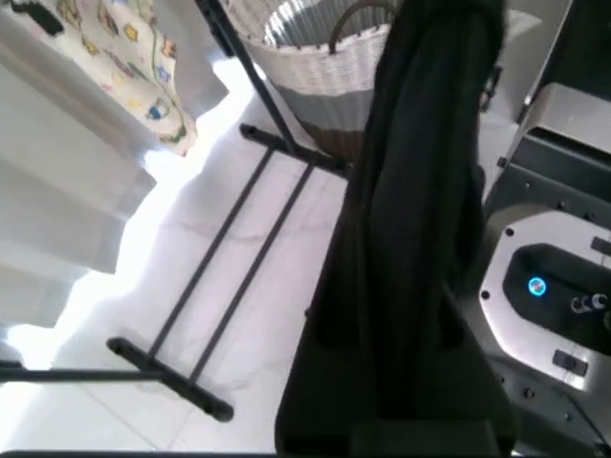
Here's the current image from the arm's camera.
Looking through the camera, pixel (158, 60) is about 65 cm away.
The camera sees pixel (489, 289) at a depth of 34 cm.
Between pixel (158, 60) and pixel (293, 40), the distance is 51 cm.
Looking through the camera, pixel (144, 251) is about 124 cm away.
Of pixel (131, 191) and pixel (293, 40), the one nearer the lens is pixel (293, 40).
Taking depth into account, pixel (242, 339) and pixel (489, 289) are 87 cm apart.
